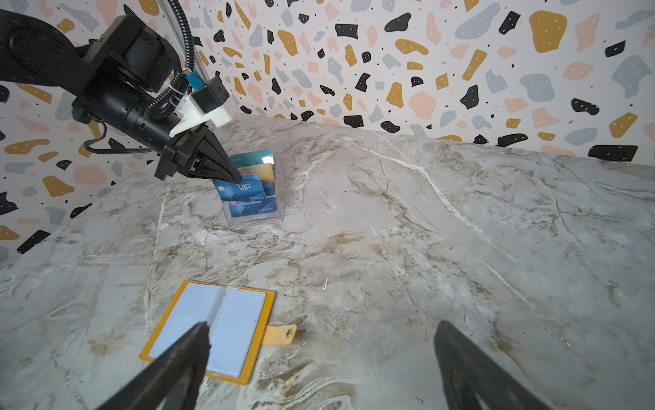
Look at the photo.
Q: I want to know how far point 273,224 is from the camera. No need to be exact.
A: 0.42 m
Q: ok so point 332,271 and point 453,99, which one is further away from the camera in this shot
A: Point 453,99
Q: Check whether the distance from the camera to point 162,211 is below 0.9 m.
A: Yes
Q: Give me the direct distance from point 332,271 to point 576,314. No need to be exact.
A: 0.29 m
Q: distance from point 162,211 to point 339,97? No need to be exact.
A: 0.49 m
